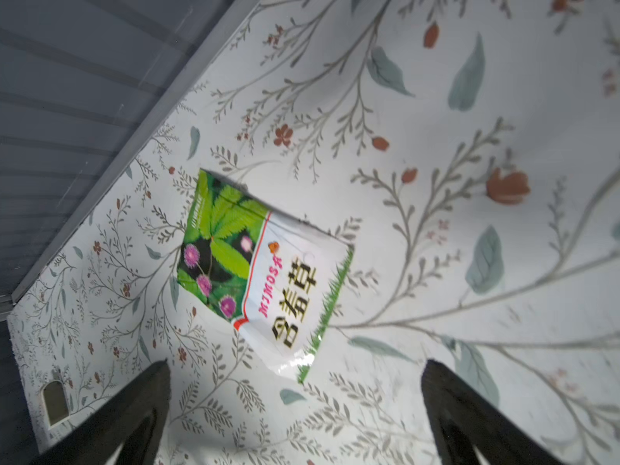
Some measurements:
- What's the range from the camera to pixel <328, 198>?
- Its depth is about 165 mm.
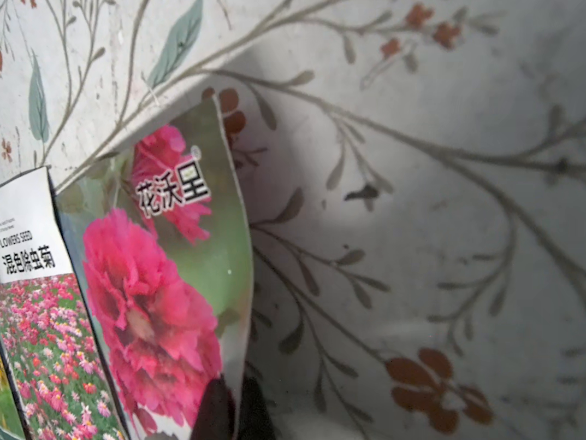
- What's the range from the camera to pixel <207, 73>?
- Its depth is about 90 mm.
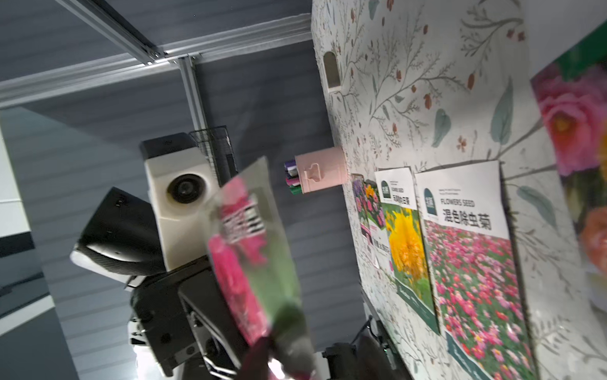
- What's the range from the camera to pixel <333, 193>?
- Its depth is about 801 mm.
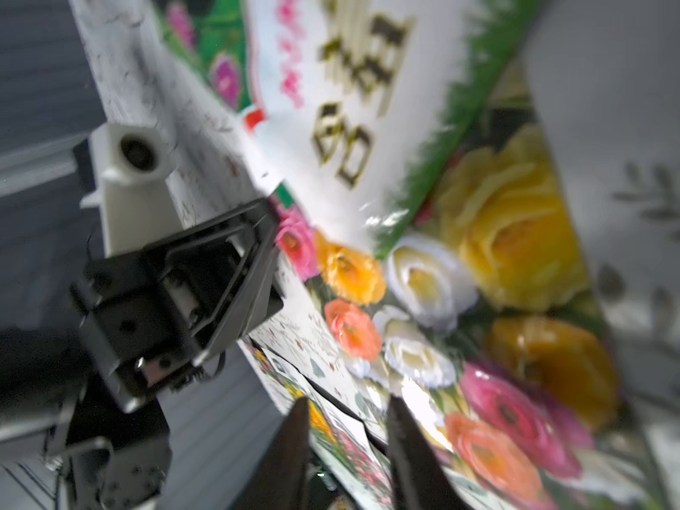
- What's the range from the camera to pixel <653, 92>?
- Its depth is about 34 mm.
